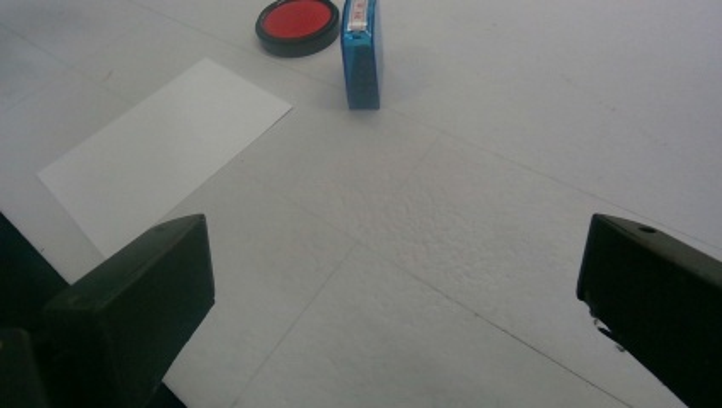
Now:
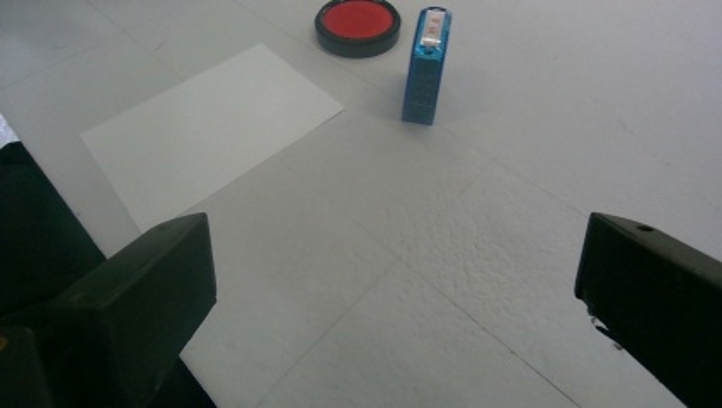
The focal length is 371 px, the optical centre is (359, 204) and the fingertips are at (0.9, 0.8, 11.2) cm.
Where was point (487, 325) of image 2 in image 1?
[450, 292]
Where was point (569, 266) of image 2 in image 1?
[526, 223]
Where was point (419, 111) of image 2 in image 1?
[360, 97]
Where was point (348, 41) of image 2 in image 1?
[289, 41]
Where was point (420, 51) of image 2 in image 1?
[349, 37]
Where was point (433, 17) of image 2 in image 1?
[358, 3]
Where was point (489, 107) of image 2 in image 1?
[433, 83]
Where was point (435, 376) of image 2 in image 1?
[402, 350]
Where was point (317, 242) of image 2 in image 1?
[277, 239]
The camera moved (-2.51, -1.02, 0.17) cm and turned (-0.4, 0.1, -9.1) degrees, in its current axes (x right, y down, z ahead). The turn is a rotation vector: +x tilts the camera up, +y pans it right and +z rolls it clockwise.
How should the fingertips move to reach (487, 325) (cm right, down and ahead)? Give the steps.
Match in image 1: (450, 292)
Lens distortion: small
With the camera's turn undone = (450, 292) rotated by (0.4, -0.1, 9.1) degrees = (434, 302)
Parallax in x = 434 - 487 = -53 px
Pixels from centre = 434 - 359 = 75 px
Depth = (focal length * move right - pixels from centre * move ahead) / parallax = (371 * (-2.51) - 75 * 0.17) / (-53) = (-931.21 - 12.75) / (-53) = -943.96 / (-53) = 17.8 cm
Right of the camera = (x - centre x) * depth / focal length = (487 - 359) * 17.8 / 371 = 6.1 cm
Down from the camera = (y - centre y) * depth / focal length = (325 - 204) * 17.8 / 371 = 5.8 cm
Offset = (right, down, depth) - fingertips = (6.1, 5.8, 17.8) - (0.9, 0.8, 11.2) = (5.2, 5.0, 6.6) cm
If I closed now, would that point be between the fingertips? no
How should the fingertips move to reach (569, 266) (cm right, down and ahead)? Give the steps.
Match in image 1: (526, 223)
Lens distortion: small
With the camera's turn undone = (526, 223) rotated by (0.4, -0.1, 9.1) degrees = (520, 246)
Parallax in x = 520 - 569 = -49 px
Pixels from centre = 520 - 359 = 161 px
Depth = (focal length * move right - pixels from centre * move ahead) / parallax = (371 * (-2.51) - 161 * 0.17) / (-49) = (-931.21 - 27.37) / (-49) = -958.58 / (-49) = 19.6 cm
Right of the camera = (x - centre x) * depth / focal length = (569 - 359) * 19.6 / 371 = 11.1 cm
Down from the camera = (y - centre y) * depth / focal length = (266 - 204) * 19.6 / 371 = 3.3 cm
Offset = (right, down, depth) - fingertips = (11.1, 3.3, 19.6) - (0.9, 0.8, 11.2) = (10.2, 2.5, 8.4) cm
If I closed now, would that point be between the fingertips? no
